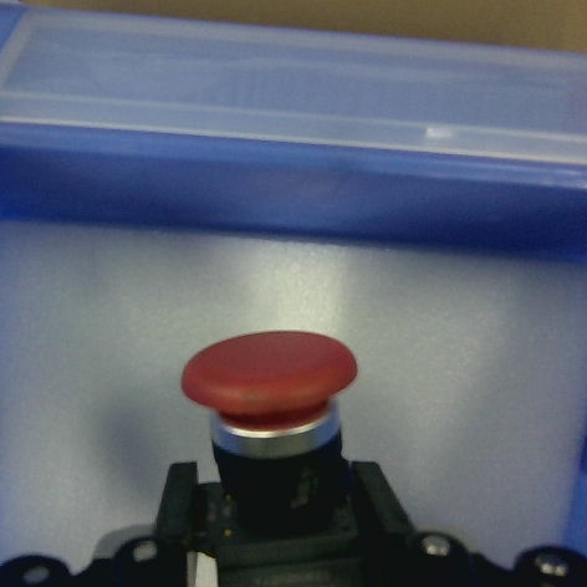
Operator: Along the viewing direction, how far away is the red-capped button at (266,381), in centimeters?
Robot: 13.1 cm
